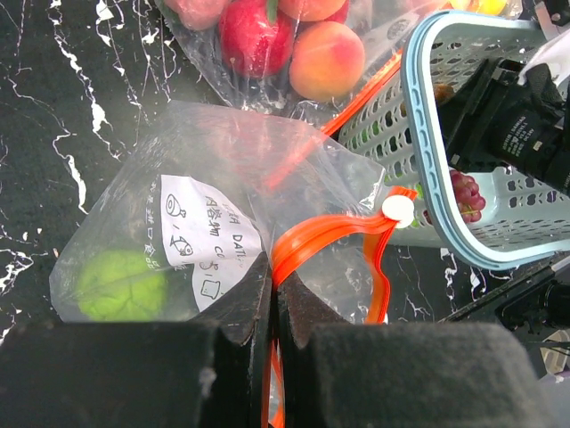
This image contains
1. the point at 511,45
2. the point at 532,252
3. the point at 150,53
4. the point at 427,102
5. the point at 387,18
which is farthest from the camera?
the point at 387,18

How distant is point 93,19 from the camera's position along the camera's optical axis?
1.124ft

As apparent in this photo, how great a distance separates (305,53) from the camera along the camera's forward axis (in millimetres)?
335

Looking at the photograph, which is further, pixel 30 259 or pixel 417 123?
pixel 30 259

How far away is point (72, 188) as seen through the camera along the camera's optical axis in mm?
322

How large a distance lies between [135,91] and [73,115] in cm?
6.3

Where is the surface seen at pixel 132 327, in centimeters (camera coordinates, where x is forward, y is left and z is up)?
(3.3, 1.4, -1.1)

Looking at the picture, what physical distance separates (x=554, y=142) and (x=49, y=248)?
1.401 feet

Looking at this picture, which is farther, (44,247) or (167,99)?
(167,99)

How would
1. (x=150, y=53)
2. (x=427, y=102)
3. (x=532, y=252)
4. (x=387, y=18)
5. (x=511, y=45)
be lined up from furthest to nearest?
1. (x=387, y=18)
2. (x=150, y=53)
3. (x=511, y=45)
4. (x=532, y=252)
5. (x=427, y=102)

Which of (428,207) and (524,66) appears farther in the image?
(524,66)

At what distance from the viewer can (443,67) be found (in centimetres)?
31.1

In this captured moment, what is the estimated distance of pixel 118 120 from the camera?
1.117ft

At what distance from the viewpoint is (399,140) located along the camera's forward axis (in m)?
0.285

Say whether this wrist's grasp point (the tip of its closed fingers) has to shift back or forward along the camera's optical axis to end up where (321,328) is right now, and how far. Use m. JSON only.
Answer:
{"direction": "back", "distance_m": 0.116}

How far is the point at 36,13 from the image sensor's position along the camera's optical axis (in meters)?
0.327

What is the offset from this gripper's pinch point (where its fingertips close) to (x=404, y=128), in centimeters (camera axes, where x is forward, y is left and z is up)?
(12.8, -10.2, 8.8)

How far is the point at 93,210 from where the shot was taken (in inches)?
12.61

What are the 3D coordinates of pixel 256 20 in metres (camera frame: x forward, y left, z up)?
(0.316, 0.021, 0.178)

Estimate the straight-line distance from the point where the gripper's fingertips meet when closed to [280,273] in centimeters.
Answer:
3.2

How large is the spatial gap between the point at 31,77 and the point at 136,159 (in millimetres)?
123

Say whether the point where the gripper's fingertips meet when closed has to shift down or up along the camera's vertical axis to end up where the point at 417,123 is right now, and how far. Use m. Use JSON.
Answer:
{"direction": "up", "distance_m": 0.084}

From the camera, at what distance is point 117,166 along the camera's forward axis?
33.7 centimetres

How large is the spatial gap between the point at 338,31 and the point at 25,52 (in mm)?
292

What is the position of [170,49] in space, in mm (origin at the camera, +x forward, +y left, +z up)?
(364, 113, 175)

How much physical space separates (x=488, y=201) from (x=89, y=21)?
52.2cm

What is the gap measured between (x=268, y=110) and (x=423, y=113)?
193 mm
